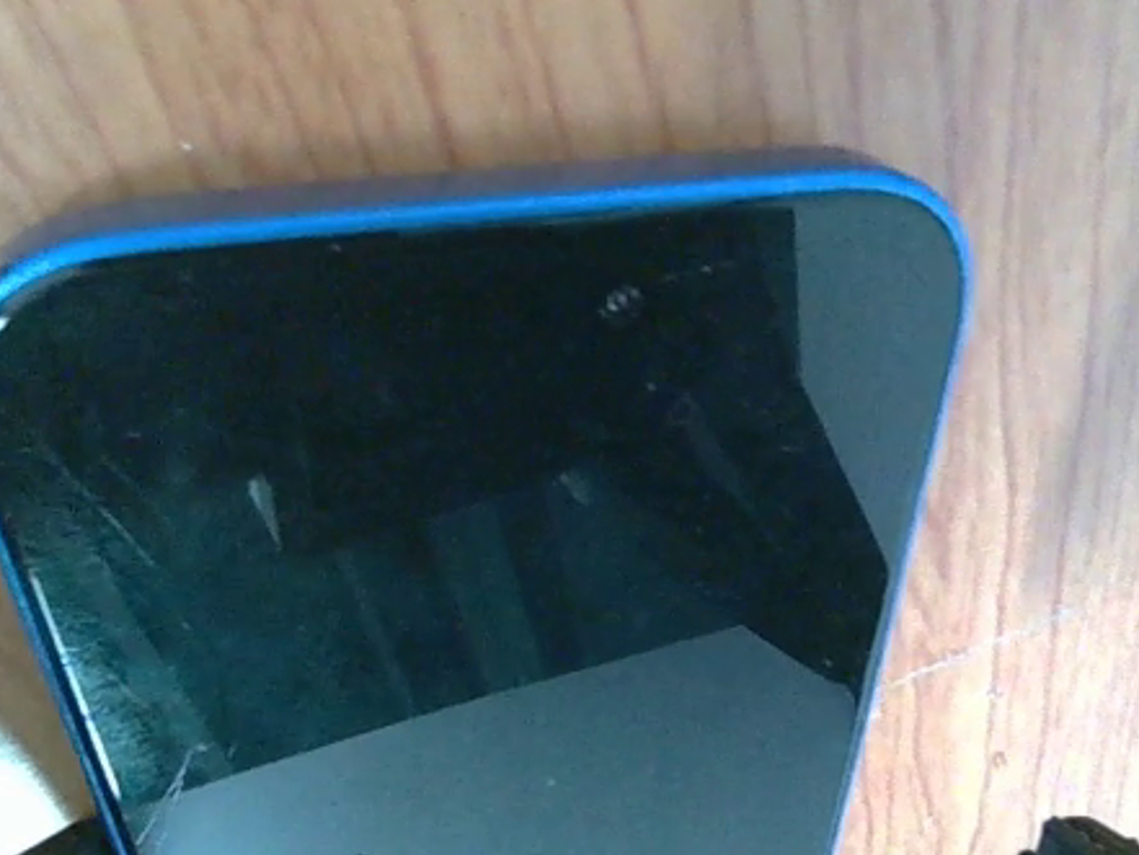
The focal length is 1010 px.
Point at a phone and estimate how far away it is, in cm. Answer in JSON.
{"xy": [453, 525], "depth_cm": 7.8}
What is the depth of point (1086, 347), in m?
0.096
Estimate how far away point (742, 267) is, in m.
0.075
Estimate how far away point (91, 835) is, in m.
0.086
